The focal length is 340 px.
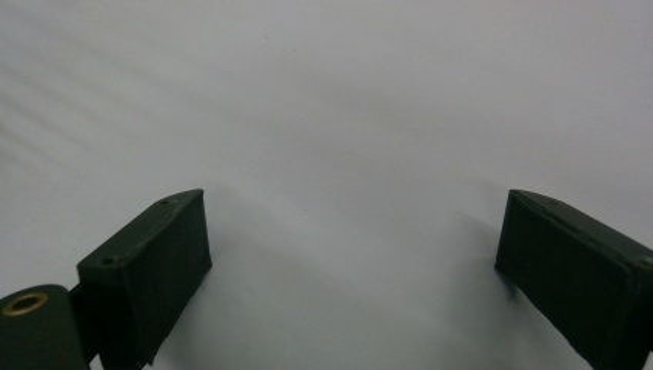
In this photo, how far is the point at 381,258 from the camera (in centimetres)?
10.1

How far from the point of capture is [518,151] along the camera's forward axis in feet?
0.38

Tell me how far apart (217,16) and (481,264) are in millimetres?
149

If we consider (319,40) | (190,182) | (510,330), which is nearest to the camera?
(510,330)

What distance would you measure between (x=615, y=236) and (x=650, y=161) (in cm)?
8.2

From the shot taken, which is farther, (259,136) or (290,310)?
(259,136)

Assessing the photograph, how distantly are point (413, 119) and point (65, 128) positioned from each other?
131 millimetres

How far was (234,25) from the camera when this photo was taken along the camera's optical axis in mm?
149

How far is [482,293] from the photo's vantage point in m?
0.10

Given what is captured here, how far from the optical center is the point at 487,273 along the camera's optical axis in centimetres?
9.9

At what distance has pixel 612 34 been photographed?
5.66 inches

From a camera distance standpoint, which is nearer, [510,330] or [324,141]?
[510,330]

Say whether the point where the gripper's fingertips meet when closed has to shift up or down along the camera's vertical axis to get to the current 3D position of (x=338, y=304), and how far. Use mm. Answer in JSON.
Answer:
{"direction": "down", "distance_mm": 28}

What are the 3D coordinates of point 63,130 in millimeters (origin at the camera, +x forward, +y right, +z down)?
(125, -98, -20)

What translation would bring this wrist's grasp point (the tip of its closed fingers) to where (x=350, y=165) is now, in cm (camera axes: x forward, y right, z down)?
(0.3, 0.0, -1.3)

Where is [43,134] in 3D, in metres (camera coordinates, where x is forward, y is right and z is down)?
(0.124, -0.105, -0.019)

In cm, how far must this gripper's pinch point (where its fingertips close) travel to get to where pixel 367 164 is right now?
1.5

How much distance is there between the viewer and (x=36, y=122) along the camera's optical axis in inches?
4.99

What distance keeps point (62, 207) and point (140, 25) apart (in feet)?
0.29

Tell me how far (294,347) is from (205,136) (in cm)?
7.8

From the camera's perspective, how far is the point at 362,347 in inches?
3.57

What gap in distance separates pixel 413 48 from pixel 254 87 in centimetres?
6.8

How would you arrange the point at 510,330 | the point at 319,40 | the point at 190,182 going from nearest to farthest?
1. the point at 510,330
2. the point at 190,182
3. the point at 319,40

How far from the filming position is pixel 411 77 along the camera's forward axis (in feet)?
0.44

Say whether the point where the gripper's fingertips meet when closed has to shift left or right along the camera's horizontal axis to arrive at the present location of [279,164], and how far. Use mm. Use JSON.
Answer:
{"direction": "left", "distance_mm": 25}

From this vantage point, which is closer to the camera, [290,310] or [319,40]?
[290,310]

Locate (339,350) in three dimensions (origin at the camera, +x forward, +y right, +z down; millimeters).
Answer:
(90, 4, 45)
